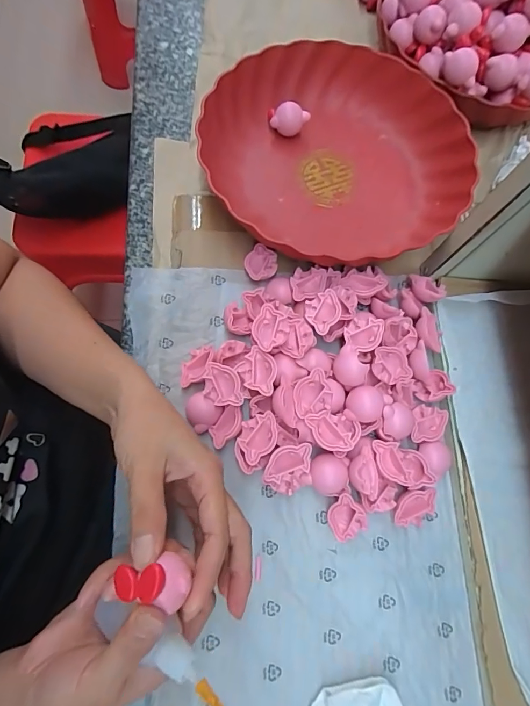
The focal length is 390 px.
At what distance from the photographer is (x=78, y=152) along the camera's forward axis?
0.595 m

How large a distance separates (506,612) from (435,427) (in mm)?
133

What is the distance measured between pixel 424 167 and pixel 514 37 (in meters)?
0.135

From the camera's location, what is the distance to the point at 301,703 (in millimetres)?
262

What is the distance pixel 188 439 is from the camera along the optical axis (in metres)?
0.239

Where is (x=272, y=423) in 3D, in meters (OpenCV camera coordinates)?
(0.006, 0.051, 0.283)

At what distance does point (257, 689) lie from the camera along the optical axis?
26.2 centimetres

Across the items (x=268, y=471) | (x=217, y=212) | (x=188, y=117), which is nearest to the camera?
(x=268, y=471)

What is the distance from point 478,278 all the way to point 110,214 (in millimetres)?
524

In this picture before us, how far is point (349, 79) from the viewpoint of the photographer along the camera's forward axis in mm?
410

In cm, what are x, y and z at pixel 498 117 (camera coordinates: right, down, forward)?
(24.0, -24.3, 40.7)

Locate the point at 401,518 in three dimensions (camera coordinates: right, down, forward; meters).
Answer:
(0.101, 0.122, 0.291)

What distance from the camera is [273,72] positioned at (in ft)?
1.283

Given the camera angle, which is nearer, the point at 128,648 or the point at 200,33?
the point at 128,648

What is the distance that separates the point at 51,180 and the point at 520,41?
594 mm

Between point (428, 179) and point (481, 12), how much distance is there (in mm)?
148

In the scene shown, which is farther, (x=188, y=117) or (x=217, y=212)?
(x=188, y=117)

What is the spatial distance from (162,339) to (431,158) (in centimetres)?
32.2

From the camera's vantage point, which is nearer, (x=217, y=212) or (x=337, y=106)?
(x=217, y=212)

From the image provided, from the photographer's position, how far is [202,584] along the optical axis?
0.205m

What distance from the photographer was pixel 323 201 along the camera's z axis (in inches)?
15.01

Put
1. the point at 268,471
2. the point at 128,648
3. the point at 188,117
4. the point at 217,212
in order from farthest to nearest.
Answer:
the point at 188,117, the point at 217,212, the point at 268,471, the point at 128,648

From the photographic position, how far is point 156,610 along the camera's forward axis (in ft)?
0.607
